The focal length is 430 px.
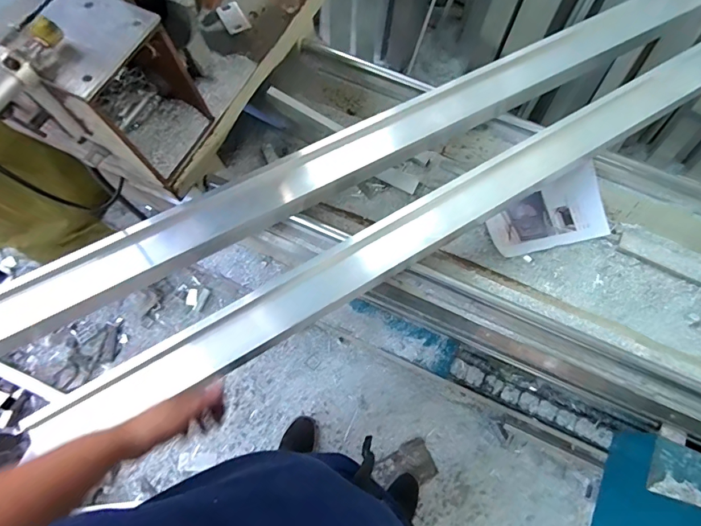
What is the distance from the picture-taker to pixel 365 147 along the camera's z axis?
36.68 inches

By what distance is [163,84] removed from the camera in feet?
2.832

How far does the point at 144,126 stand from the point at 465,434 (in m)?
1.226

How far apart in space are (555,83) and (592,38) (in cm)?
14.0

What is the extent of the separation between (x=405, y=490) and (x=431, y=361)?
449mm

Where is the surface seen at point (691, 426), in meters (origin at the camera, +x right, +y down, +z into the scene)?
(0.707, 0.339, 0.827)

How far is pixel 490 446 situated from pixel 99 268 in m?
1.181

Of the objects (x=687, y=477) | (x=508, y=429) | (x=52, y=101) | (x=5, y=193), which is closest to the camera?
(x=52, y=101)

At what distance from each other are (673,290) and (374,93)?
89.9 cm

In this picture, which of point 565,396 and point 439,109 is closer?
point 439,109

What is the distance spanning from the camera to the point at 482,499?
4.185 ft

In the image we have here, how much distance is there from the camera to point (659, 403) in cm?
83.0

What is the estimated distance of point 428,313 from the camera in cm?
97.6

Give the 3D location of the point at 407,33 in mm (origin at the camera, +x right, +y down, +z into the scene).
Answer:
(235, -920, 1680)

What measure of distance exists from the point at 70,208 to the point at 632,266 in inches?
61.25

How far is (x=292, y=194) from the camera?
35.61 inches

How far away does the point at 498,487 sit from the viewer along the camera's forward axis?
1.295 meters

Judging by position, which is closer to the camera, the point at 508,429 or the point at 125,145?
the point at 125,145

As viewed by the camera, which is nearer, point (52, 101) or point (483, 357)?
point (52, 101)

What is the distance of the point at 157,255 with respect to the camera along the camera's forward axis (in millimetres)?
875

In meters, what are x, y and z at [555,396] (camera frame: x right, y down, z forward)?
(0.534, 0.345, 1.066)

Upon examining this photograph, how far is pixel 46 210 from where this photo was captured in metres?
1.312

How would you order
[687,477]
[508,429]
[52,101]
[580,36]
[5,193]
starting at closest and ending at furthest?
[52,101] → [687,477] → [580,36] → [5,193] → [508,429]
